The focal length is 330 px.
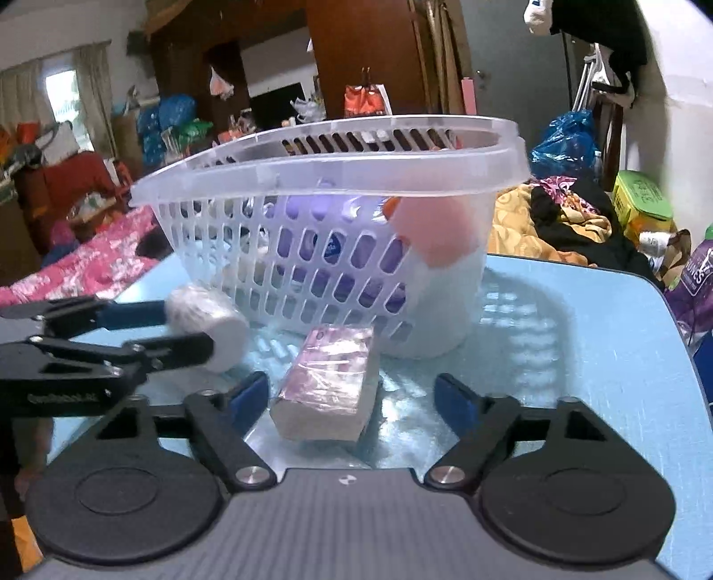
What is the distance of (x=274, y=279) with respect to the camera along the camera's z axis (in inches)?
8.26

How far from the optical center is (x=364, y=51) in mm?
1851

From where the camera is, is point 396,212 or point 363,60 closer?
point 396,212

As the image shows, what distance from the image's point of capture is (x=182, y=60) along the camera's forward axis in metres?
2.286

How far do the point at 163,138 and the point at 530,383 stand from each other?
329.7cm

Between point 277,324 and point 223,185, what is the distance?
4.59 inches

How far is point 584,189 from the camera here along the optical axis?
858mm

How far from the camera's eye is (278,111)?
254.1cm

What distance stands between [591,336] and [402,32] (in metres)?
2.334

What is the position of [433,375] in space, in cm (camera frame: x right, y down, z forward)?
(4.7, 4.6, 19.1)

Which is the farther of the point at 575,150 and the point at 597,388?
the point at 575,150

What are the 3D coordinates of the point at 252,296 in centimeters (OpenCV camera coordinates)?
(-7.4, -0.2, 23.4)

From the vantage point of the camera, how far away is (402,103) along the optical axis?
2002 mm

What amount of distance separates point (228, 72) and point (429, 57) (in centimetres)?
192.5

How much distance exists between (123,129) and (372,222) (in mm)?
3732

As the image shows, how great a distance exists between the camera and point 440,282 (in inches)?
6.49

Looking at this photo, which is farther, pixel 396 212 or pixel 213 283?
pixel 213 283

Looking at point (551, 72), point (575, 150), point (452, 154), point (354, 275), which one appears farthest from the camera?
point (551, 72)

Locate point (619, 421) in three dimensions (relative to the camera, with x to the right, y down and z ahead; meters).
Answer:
(0.151, 0.070, 0.134)

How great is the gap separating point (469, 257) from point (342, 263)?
0.065 metres

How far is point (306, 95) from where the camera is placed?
2579 mm

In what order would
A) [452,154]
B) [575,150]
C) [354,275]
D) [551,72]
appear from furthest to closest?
[551,72], [575,150], [354,275], [452,154]

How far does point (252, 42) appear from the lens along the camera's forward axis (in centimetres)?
235.5
